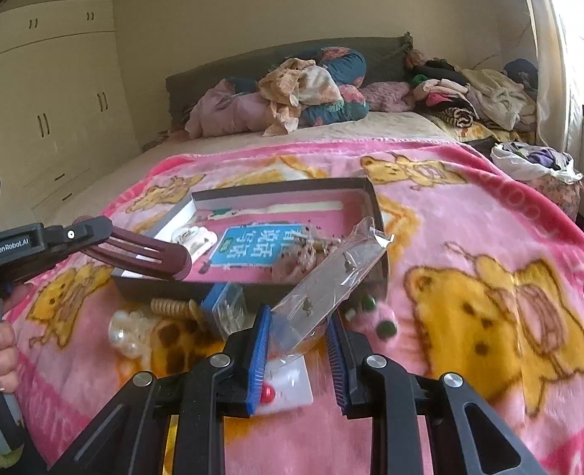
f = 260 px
(1) What depth would a depth sensor at the camera report for pixel (344, 159)? Round it.
Solution: It's roughly 0.57 meters from the lens.
(2) Please compare pixel (389, 361) and pixel (482, 217) and say which is nearer to the camera.
Solution: Pixel (389, 361), by the look of it.
(3) which is nearer, pixel (425, 320) or pixel (203, 174)
Solution: Pixel (425, 320) sits closer.
(4) Please report how much more distance separates the camera from pixel (324, 68) than from pixel (388, 181). Round it.
Solution: Approximately 0.65 meters.
